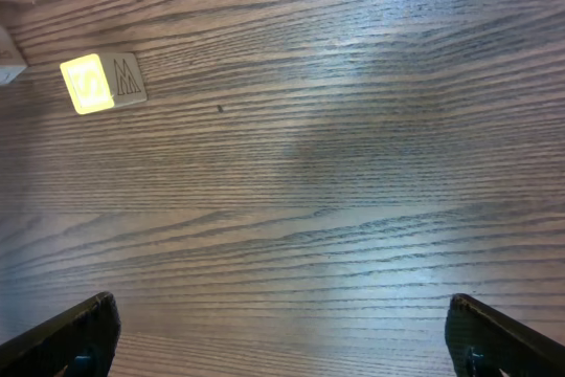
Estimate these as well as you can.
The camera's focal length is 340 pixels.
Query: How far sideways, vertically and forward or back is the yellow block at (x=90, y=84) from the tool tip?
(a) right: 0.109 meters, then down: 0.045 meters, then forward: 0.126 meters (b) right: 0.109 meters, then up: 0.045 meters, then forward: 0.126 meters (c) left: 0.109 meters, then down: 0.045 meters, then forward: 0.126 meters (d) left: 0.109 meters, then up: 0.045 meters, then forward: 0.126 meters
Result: (d)
